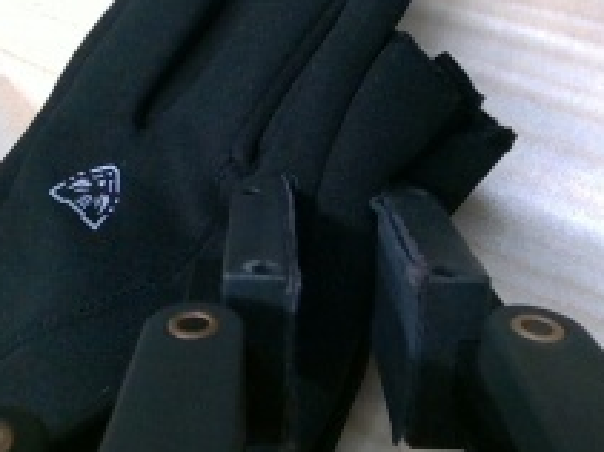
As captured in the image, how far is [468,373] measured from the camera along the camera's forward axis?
7.2 centimetres

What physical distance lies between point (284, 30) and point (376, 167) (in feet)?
0.125

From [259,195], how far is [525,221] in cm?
6.1

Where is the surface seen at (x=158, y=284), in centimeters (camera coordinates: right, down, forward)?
(-2.5, 1.0, 10.9)

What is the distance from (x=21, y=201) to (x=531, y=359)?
3.99 inches

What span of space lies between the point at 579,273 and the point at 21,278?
10.6 centimetres

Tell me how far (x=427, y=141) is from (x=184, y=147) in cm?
4.7

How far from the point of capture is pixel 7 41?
177 mm

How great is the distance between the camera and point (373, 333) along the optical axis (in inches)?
3.86

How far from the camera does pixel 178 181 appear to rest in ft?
0.385

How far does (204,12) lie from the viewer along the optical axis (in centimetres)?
12.4

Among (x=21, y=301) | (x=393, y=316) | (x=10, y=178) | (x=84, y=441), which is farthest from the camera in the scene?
(x=10, y=178)

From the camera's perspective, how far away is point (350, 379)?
0.332 feet

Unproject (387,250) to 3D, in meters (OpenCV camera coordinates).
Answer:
(0.012, 0.003, 0.088)

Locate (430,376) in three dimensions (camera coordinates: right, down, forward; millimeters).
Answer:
(15, 18, 77)

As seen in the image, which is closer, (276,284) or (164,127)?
(276,284)

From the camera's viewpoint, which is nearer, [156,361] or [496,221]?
[156,361]

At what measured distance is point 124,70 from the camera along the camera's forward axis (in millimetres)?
124

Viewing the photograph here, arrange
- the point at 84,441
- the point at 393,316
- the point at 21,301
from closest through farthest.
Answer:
1. the point at 84,441
2. the point at 393,316
3. the point at 21,301

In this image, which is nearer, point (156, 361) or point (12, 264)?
point (156, 361)

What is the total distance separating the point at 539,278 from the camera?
0.408ft

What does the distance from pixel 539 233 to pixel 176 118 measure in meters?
0.076

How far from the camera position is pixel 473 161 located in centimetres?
10.3
